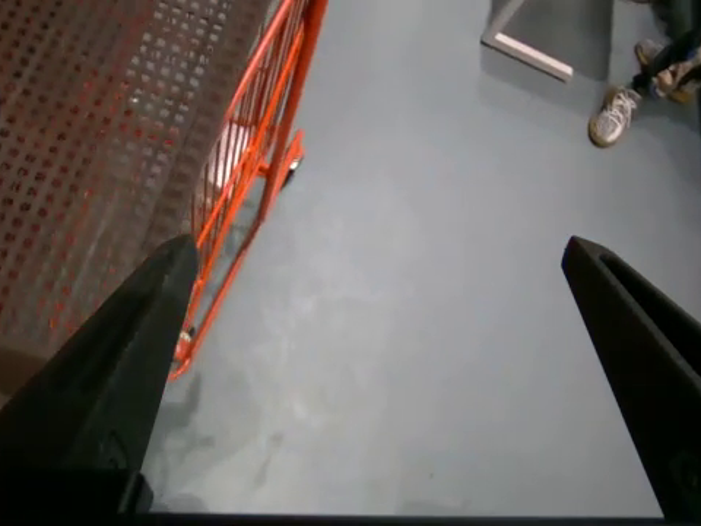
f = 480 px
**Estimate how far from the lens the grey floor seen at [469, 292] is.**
About 119.4 cm

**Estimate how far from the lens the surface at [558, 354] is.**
About 121.8 cm

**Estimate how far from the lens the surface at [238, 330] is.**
About 101.5 cm

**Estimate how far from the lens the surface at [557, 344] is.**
About 122.4 cm

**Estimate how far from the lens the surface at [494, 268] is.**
About 123.3 cm

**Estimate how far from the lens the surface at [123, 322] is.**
About 8.7 cm

